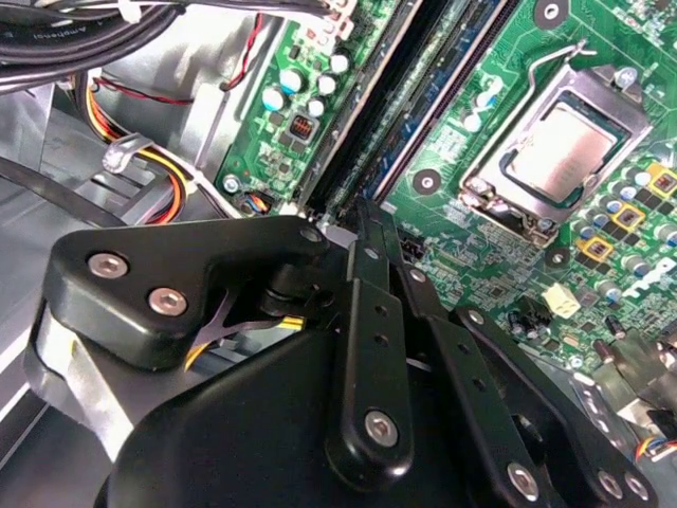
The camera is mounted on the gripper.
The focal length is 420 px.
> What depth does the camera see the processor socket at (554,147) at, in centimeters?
Around 16.5 cm.
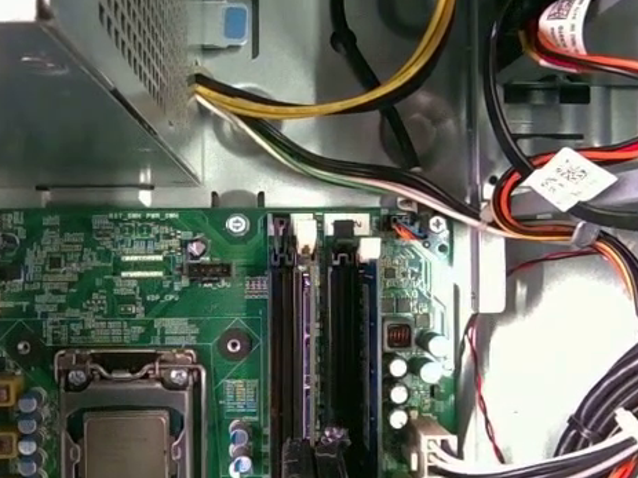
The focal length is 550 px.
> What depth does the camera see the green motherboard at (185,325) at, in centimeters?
Around 19.3 cm.
